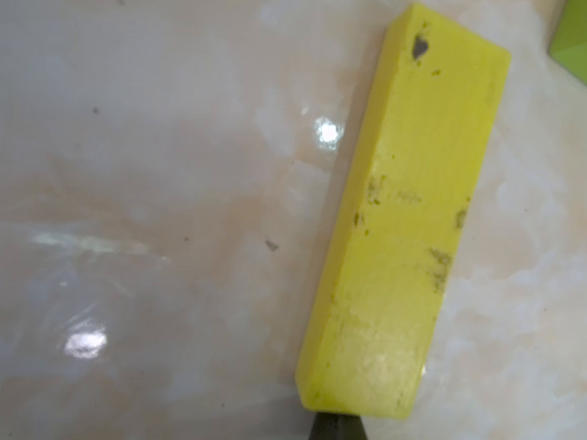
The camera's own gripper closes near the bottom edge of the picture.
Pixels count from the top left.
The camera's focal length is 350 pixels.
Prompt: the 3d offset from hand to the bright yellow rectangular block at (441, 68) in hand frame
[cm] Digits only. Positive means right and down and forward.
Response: (2.3, -8.2, 2.1)

